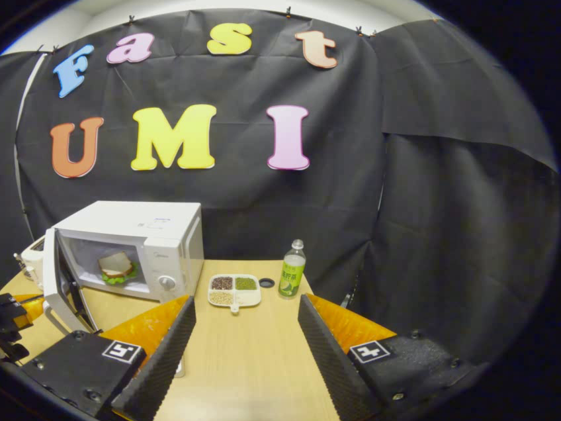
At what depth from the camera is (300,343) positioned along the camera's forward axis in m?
0.424

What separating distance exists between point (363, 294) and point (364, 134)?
851mm

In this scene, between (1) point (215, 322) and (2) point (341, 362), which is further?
(1) point (215, 322)

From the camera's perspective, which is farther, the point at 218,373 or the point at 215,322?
the point at 215,322

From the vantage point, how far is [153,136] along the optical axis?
0.694 meters

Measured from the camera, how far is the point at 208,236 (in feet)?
2.805

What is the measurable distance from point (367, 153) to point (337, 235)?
43.0 centimetres

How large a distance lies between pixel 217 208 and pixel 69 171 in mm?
766

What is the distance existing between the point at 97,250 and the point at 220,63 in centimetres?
94.7

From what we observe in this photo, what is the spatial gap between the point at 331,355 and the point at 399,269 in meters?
0.860

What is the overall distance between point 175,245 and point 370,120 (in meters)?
0.899

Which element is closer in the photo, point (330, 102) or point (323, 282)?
point (330, 102)

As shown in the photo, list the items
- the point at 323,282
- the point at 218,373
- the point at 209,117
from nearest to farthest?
the point at 218,373 → the point at 209,117 → the point at 323,282

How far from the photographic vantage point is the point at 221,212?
835 mm

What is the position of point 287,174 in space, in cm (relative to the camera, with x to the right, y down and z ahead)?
(3.0, -16.1, 82.7)

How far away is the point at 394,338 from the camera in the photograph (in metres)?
0.073

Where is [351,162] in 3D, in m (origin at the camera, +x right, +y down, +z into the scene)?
(0.304, -0.225, 0.833)

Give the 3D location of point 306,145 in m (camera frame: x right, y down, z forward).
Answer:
(0.111, -0.290, 0.798)

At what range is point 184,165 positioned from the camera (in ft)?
2.499

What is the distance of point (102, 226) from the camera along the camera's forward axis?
1.366ft

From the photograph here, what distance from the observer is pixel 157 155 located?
28.77 inches

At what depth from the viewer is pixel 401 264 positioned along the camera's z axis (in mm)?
749

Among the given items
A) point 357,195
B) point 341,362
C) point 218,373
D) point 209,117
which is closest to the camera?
point 341,362
